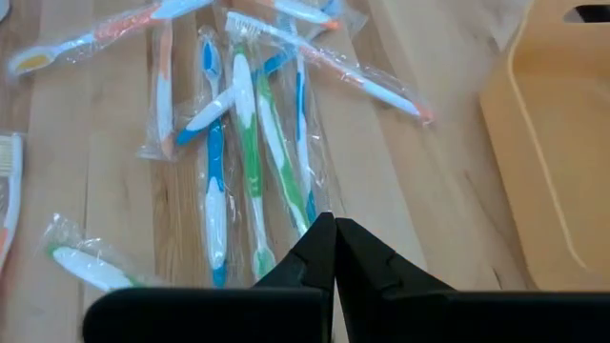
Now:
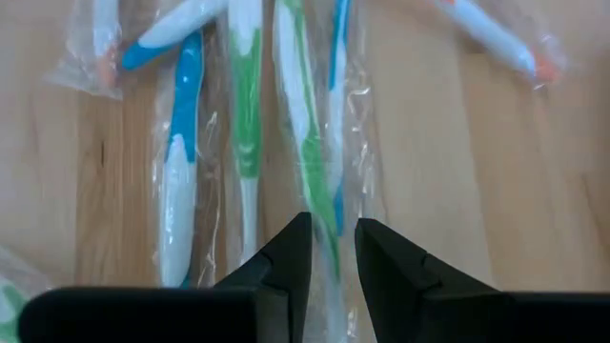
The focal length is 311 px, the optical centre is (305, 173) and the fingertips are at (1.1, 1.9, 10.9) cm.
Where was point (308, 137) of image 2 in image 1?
[284, 166]
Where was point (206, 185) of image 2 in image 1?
[230, 203]
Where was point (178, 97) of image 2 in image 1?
[210, 156]
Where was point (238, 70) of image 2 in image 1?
[245, 137]
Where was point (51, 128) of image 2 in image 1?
[136, 183]
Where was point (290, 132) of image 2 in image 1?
[274, 166]
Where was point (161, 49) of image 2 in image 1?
[199, 130]
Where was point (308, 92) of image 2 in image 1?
[281, 142]
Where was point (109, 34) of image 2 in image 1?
[168, 125]
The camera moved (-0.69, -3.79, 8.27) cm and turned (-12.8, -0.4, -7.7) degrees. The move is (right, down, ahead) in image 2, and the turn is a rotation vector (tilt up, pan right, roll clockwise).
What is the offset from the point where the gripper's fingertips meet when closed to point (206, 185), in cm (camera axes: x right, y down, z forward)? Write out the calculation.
Match in image 1: (230, 203)
Lens distortion: small
With the camera's turn undone = (230, 203) rotated by (12.8, 0.4, 7.7) degrees = (233, 123)
Disparity in y = 123 - 185 = -62 px
Pixels from centre = 123 - 173 = -50 px
Depth = (focal length · move down - pixels from centre · move ahead) / disparity = (311 · (-3.79) - (-50) · 8.27) / (-62) = (-1178.69 - (-413.5)) / (-62) = -765.19 / (-62) = 12.3 cm
Right of the camera = (x - centre x) · depth / focal length = (206 - 305) · 12.3 / 311 = -3.9 cm
Down from the camera = (y - centre y) · depth / focal length = (185 - 173) · 12.3 / 311 = 0.5 cm
Offset = (right, down, depth) - fingertips = (-3.9, 0.5, 12.3) - (1.1, 1.9, 10.9) = (-5.0, -1.4, 1.4) cm
Is that point where the fingertips would close? no
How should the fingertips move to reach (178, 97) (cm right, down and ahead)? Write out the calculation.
Match in image 1: (210, 156)
Lens distortion: small
With the camera's turn undone = (210, 156) rotated by (12.8, 0.4, 7.7) degrees = (216, 71)
Disparity in x = 216 - 178 = 38 px
Pixels from centre = 216 - 305 = -89 px
Depth = (focal length · move right - pixels from centre · move ahead) / disparity = (311 · (-0.69) - (-89) · 8.27) / 38 = (-214.59 - (-736.03)) / 38 = 521.44 / 38 = 13.7 cm
Right of the camera = (x - centre x) · depth / focal length = (178 - 305) · 13.7 / 311 = -5.6 cm
Down from the camera = (y - centre y) · depth / focal length = (97 - 173) · 13.7 / 311 = -3.3 cm
Offset = (right, down, depth) - fingertips = (-5.6, -3.3, 13.7) - (1.1, 1.9, 10.9) = (-6.7, -5.2, 2.8) cm
Is that point where the fingertips would close? no
